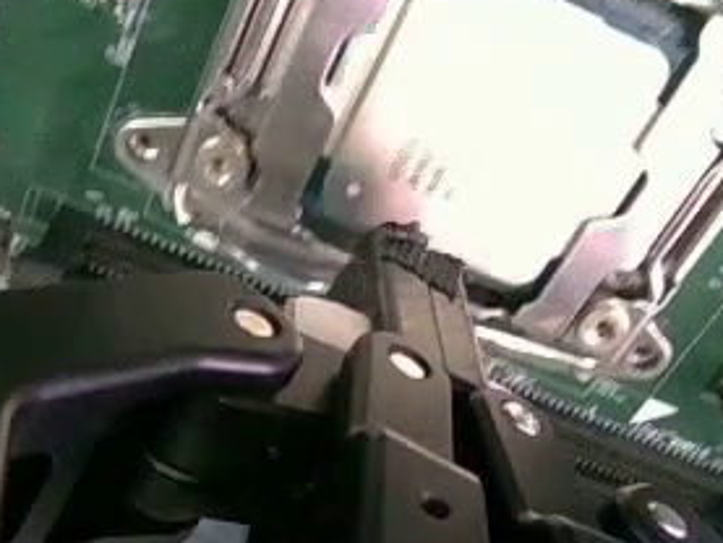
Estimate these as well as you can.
As far as I can tell, the thin metal rod at (690, 220) is 166 mm from the camera.
The distance from the thin metal rod at (690, 220) to the cpu cover at (272, 19) is 72 mm.
The cpu cover at (272, 19) sits 151 mm from the camera.
Pixel (437, 411) has a depth from the camera of 114 mm.
As for pixel (492, 481) and pixel (139, 199), the farther away is pixel (139, 199).
Ranking pixel (570, 53) and pixel (137, 231) by depth, the farther comes out as pixel (137, 231).
